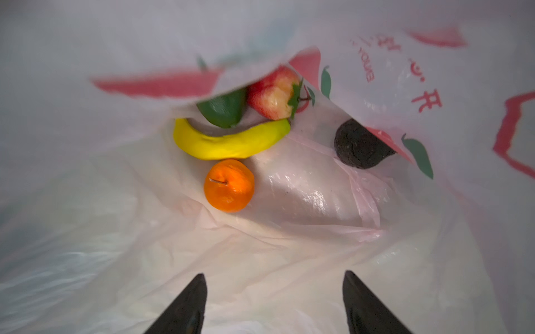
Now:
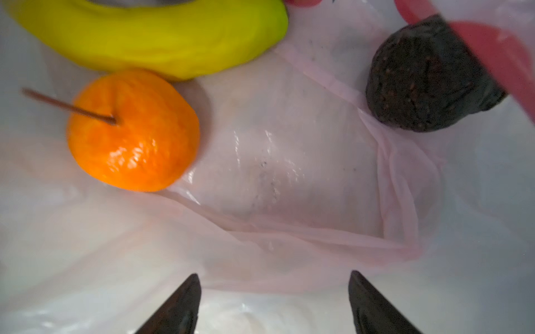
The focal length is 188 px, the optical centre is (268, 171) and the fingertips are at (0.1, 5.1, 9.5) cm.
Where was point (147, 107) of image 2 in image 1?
[237, 176]
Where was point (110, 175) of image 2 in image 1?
[223, 205]
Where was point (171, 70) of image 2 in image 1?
[240, 156]
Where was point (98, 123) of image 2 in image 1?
[219, 184]
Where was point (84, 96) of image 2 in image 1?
[211, 173]
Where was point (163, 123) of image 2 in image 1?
[243, 181]
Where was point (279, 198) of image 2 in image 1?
[296, 211]
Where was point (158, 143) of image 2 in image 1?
[241, 190]
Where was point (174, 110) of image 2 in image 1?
[246, 175]
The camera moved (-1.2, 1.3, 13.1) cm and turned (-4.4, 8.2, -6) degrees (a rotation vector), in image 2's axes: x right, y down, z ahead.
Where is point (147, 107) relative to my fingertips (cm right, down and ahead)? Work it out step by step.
Match in image 1: (237, 176)
Lens distortion: small
Corrected for the turn = (237, 176) rotated by (4.4, -8.2, 6) degrees = (209, 157)
Parallax in x = 209 - 147 = 62 px
Pixels from centre = 209 - 268 = -59 px
Depth = (focal length × move right - pixels from centre × move ahead) / parallax = (188 × (-1.2) - (-59) × 13.1) / 62 = (-225.6 - (-772.9)) / 62 = 547.3 / 62 = 8.8 cm
Right of the camera ≈ -5.7 cm
Down from the camera ≈ -2.8 cm
From the fingertips = (right, down, depth) - fingertips = (-5.7, -2.8, 8.8) - (0.1, 5.1, 9.5) = (-5.8, -7.9, -0.7) cm
Between the fingers? no
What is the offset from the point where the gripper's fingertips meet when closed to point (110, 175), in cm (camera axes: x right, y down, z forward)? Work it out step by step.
Match in image 1: (223, 205)
Lens distortion: small
Corrected for the turn = (223, 205) rotated by (4.4, -8.2, 6) degrees = (191, 185)
Parallax in x = 191 - 110 = 81 px
Pixels from centre = 191 - 268 = -77 px
Depth = (focal length × move right - pixels from centre × move ahead) / parallax = (188 × (-1.2) - (-77) × 13.1) / 81 = (-225.6 - (-1008.7)) / 81 = 783.1 / 81 = 9.7 cm
Right of the camera = (x - centre x) × depth / focal length = (110 - 268) × 9.7 / 188 = -8.2 cm
Down from the camera = (y - centre y) × depth / focal length = (175 - 171) × 9.7 / 188 = 0.2 cm
From the fingertips = (right, down, depth) - fingertips = (-8.2, 0.2, 9.7) - (0.1, 5.1, 9.5) = (-8.3, -4.9, 0.2) cm
Between the fingers? no
